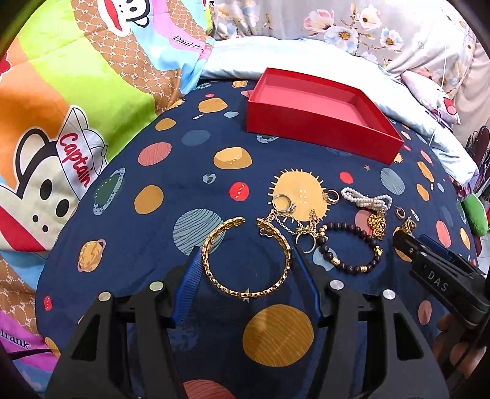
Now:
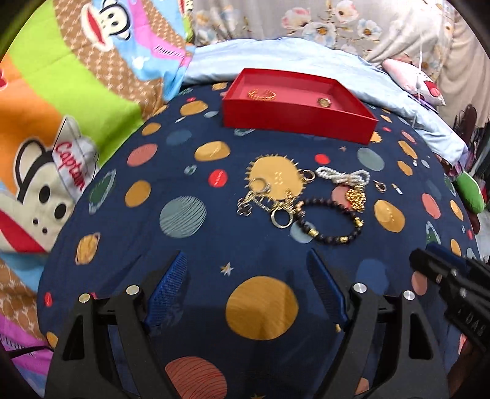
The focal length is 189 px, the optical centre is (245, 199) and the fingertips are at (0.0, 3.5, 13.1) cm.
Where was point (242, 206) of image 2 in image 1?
[265, 226]
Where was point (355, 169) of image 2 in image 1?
[379, 193]
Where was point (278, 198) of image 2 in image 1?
[302, 219]
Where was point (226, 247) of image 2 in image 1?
[245, 271]
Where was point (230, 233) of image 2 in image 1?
[250, 255]
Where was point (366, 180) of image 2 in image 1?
[388, 205]
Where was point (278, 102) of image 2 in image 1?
[304, 110]
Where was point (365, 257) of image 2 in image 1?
[380, 288]
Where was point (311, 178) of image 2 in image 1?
[336, 200]
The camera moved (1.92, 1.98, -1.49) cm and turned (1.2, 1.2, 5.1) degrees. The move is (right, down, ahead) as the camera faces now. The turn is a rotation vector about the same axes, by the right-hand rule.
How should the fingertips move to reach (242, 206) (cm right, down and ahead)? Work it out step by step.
Match in image 1: (265, 226)
Lens distortion: small
With the camera's turn undone = (265, 226) rotated by (-1.2, -1.2, -5.1) degrees = (264, 228)
Shift in x = 264 - 242 = 22 px
Pixels from centre = 264 - 245 = 19 px
Depth = (focal length × move right - pixels from centre × move ahead) / shift = (189 × 1.92 - 19 × (-1.49)) / 22 = (362.88 - (-28.31)) / 22 = 391.19 / 22 = 17.8 cm
Right of the camera = (x - centre x) × depth / focal length = (242 - 245) × 17.8 / 189 = -0.3 cm
Down from the camera = (y - centre y) × depth / focal length = (206 - 199) × 17.8 / 189 = 0.7 cm
From the fingertips = (right, down, depth) - fingertips = (-0.3, 0.7, 17.8) - (0.0, 3.5, 13.1) = (-0.3, -2.8, 4.7) cm
Between the fingers? no
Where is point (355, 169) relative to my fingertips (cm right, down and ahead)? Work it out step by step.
Match in image 1: (379, 193)
Lens distortion: too large to triangulate
Estimated depth ≈ 22.3 cm
Right of the camera ≈ 15.0 cm
Down from the camera ≈ -4.1 cm
From the fingertips = (right, down, depth) - fingertips = (15.0, -4.1, 22.3) - (0.0, 3.5, 13.1) = (15.0, -7.6, 9.2) cm
Between the fingers? no
